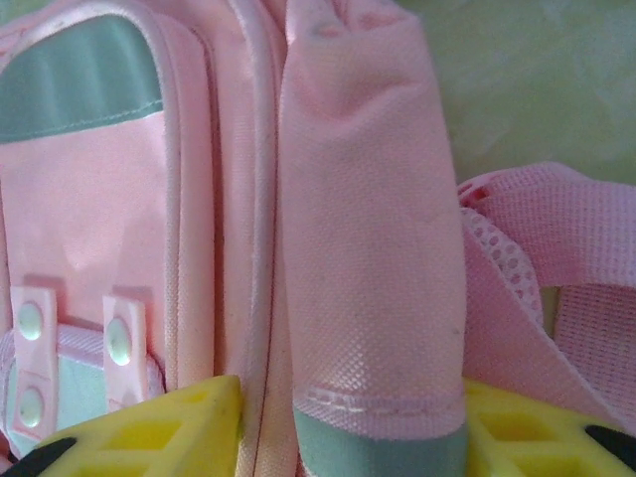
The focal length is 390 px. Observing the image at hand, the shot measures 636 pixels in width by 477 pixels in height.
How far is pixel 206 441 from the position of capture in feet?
0.217

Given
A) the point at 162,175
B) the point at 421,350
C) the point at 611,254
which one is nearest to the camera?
the point at 421,350

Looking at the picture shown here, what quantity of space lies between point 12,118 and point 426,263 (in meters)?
0.161

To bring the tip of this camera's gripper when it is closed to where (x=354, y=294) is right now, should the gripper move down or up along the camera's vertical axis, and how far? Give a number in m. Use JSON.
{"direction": "up", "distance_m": 0.027}

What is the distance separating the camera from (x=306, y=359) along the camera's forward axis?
0.223ft

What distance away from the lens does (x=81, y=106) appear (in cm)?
12.4

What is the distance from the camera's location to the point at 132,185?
0.381 feet

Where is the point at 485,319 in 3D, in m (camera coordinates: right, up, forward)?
(0.036, -0.018, 0.085)

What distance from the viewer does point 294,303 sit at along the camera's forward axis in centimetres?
7.1

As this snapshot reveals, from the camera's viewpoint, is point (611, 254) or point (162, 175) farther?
point (162, 175)

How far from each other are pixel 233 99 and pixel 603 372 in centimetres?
11.3

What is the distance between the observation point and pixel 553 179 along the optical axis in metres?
0.093

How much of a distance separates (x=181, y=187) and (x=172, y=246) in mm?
15

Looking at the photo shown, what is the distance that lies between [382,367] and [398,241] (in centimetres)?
2.0

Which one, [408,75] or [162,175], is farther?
[162,175]

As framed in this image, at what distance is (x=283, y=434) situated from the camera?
88 millimetres

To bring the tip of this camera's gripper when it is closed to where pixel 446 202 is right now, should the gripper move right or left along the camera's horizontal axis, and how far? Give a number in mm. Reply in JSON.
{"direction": "right", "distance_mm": 19}

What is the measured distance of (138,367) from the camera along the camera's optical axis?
4.41 inches

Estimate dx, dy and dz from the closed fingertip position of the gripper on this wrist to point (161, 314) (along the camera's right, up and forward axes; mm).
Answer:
(-47, 15, 17)

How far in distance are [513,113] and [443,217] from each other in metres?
0.064

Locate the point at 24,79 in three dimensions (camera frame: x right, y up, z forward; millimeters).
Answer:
(-104, 56, 134)

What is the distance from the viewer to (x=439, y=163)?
2.49 inches

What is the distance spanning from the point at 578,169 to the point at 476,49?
45mm

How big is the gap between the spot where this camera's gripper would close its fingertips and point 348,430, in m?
0.033

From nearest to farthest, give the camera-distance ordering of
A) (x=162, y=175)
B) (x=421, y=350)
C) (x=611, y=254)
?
(x=421, y=350) → (x=611, y=254) → (x=162, y=175)

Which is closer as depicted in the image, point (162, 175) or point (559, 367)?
point (559, 367)

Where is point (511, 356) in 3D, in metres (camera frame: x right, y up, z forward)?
(0.041, -0.025, 0.082)
